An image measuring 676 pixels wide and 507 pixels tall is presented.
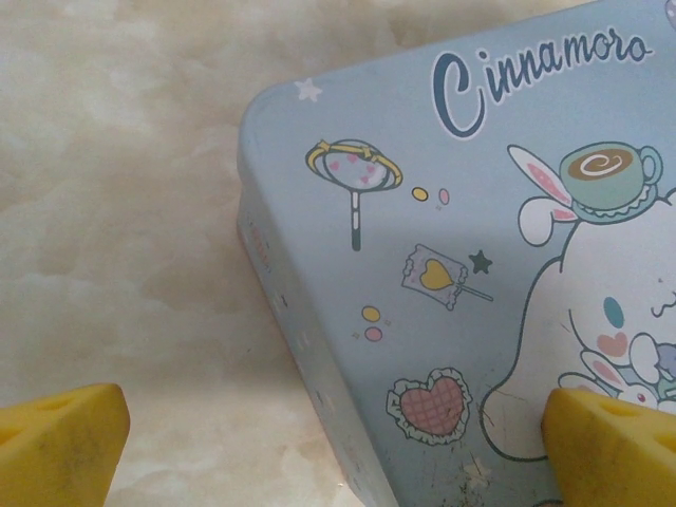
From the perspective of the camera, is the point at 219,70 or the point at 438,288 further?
the point at 219,70

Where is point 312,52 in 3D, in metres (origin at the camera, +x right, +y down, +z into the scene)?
(-0.008, -0.091, 0.185)

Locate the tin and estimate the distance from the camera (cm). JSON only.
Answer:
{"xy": [444, 275], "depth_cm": 9.4}

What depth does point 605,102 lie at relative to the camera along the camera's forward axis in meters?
0.118

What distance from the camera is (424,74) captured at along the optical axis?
0.104m

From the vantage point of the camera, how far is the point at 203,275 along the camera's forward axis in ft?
0.504

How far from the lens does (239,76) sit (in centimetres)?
17.3

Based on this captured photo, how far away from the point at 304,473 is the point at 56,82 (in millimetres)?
171

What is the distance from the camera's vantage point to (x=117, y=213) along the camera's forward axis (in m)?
0.150

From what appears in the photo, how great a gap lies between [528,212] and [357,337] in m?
0.055

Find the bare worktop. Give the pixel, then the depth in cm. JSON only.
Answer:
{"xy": [116, 211], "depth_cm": 15.0}

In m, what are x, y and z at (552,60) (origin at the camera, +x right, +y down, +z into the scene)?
(0.063, -0.055, 0.116)

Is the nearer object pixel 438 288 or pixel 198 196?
pixel 438 288

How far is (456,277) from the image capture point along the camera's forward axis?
0.095m

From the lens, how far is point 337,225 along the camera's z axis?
90 mm

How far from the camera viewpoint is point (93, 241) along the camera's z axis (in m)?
0.146

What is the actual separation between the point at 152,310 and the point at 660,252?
0.520 feet

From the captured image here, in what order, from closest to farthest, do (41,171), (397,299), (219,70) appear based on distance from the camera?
(397,299), (41,171), (219,70)
